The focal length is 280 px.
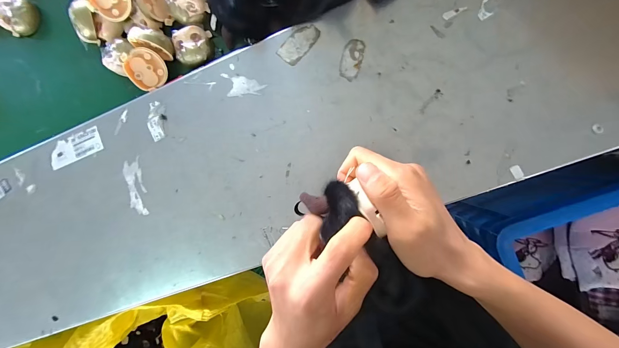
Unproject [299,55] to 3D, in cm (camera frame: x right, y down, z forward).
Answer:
(-1.1, -13.1, 30.9)

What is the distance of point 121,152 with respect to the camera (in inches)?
13.66

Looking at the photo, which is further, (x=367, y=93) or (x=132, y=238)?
(x=132, y=238)

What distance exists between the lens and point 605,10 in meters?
0.263

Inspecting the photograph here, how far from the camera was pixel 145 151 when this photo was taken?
0.344 metres

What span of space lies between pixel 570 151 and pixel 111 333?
2.240 ft

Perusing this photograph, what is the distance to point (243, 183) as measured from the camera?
32.4 centimetres

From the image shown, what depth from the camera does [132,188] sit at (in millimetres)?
345

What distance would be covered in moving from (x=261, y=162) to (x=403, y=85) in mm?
175

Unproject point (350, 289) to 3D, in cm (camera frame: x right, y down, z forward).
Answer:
(3.2, 8.9, 21.6)

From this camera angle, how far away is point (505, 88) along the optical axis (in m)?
0.277

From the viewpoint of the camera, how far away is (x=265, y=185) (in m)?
0.319

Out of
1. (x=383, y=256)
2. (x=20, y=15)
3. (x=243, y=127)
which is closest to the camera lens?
(x=383, y=256)

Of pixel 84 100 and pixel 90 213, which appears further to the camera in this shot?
pixel 84 100

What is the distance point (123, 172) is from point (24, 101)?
0.225 meters

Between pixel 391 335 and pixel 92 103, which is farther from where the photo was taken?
pixel 92 103

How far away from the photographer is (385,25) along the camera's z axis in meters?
0.296

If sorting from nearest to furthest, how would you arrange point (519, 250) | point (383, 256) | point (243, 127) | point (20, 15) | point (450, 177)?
1. point (383, 256)
2. point (450, 177)
3. point (243, 127)
4. point (20, 15)
5. point (519, 250)

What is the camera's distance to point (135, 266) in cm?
34.4

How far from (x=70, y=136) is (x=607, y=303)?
2.927 feet

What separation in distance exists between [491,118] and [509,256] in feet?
0.933

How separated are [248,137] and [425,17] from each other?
22.6cm

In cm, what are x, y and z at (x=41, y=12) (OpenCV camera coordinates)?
(-37.9, -22.9, 39.7)
